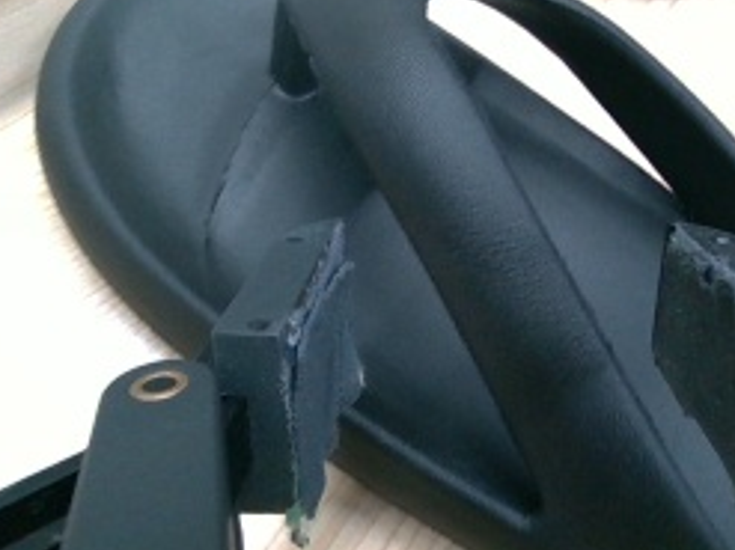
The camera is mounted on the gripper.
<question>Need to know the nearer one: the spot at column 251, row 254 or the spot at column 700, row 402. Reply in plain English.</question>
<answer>The spot at column 700, row 402, I think.</answer>
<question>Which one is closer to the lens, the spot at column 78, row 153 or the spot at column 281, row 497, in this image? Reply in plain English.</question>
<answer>That would be the spot at column 281, row 497.</answer>
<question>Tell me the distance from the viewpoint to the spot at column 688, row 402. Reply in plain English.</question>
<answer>The camera is 0.093 meters from the spot at column 688, row 402.</answer>
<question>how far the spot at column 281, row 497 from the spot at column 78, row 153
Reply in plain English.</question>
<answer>I'd say 0.116 meters.</answer>
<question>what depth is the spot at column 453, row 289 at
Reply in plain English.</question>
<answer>0.121 meters or so.</answer>
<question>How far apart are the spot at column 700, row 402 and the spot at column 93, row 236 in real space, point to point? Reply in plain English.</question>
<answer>It comes to 0.133 meters.</answer>
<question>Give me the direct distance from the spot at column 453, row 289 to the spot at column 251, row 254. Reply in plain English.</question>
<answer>About 0.051 meters, straight-line.</answer>
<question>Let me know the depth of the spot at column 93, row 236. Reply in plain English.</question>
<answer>0.157 meters from the camera.</answer>
